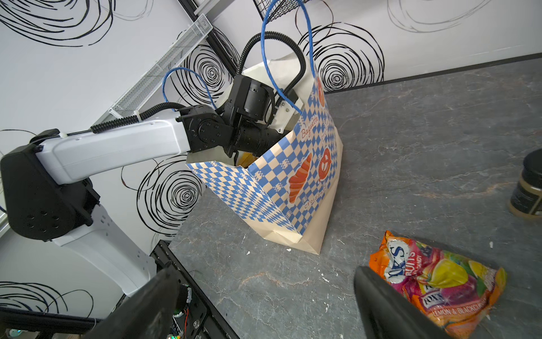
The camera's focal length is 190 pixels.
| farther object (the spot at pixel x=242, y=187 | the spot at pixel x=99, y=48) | The spot at pixel x=99, y=48 |
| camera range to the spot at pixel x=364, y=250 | 35 cm |
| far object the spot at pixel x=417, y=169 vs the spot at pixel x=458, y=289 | The spot at pixel x=417, y=169 |
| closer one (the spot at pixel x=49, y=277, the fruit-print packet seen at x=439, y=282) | The fruit-print packet seen at x=439, y=282 |
